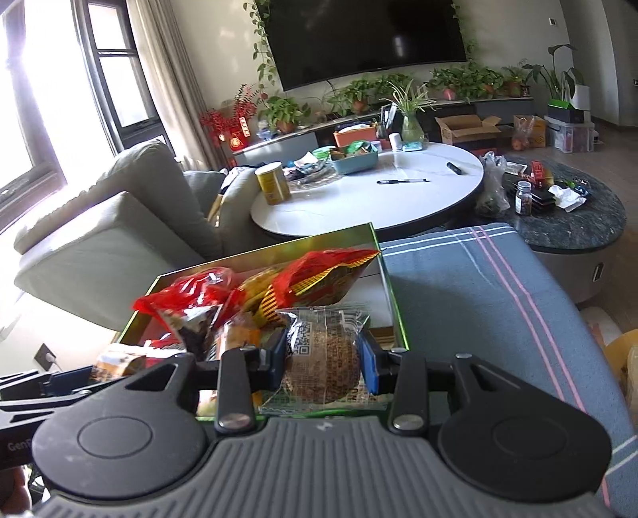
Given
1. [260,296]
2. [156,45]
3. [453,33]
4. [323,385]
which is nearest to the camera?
[323,385]

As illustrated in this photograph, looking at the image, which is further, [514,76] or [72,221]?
[514,76]

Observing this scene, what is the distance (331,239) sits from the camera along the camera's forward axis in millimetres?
302

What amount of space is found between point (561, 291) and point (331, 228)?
489 mm

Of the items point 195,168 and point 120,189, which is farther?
point 195,168

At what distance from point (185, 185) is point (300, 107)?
1.810 metres

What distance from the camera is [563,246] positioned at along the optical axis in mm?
499

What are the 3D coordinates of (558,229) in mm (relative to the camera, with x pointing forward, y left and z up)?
(547, -574, 86)

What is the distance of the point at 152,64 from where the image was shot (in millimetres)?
1492

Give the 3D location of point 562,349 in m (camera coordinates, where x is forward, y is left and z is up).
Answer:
(0.175, -0.196, -0.069)

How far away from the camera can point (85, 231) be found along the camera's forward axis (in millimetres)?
394

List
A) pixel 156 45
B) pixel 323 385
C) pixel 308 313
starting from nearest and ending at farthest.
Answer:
1. pixel 323 385
2. pixel 308 313
3. pixel 156 45

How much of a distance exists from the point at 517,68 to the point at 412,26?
1021 mm

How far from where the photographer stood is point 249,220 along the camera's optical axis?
84.9 cm

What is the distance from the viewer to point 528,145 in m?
1.782

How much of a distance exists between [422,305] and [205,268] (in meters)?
0.236

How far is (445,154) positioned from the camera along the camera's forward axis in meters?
0.878

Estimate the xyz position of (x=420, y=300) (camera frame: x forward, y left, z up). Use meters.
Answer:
(0.274, -0.095, -0.034)

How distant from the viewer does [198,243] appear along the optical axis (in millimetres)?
628

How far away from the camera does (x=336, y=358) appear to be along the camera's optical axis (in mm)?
116

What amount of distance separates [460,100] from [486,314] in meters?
2.301

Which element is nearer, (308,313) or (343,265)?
(308,313)

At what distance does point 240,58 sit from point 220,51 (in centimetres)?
19.2
